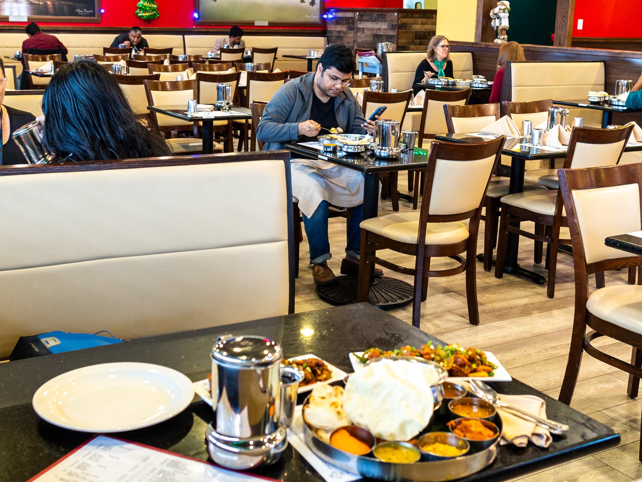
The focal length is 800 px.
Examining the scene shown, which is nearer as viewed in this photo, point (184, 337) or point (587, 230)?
point (184, 337)

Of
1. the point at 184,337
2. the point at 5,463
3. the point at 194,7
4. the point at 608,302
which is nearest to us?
the point at 5,463

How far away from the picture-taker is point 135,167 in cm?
226

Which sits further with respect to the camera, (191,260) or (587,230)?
(587,230)

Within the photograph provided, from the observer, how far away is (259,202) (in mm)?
2407

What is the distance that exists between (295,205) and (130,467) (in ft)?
11.4

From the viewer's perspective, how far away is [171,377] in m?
1.38

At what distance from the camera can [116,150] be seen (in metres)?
2.62

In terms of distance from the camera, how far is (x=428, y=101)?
6.12 meters

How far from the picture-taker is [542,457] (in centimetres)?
121

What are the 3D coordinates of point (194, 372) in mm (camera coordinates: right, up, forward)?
(-232, -239, 1473)

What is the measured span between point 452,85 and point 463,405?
7609 mm

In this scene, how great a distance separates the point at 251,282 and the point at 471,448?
1349 millimetres

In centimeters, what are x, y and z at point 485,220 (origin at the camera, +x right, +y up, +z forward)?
(96, 12, 471)

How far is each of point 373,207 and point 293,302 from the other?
165cm

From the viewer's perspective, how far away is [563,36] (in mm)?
11830

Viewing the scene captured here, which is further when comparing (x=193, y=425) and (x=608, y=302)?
(x=608, y=302)

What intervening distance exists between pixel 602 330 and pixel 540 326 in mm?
1137

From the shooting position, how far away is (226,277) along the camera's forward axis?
2.40 meters

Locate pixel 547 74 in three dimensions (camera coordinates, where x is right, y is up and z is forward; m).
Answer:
(2.28, 1.68, 8.06)

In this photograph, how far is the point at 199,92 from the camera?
6920 mm

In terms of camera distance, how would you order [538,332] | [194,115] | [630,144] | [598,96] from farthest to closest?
[598,96] → [194,115] → [630,144] → [538,332]

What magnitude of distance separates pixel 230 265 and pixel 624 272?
3250mm
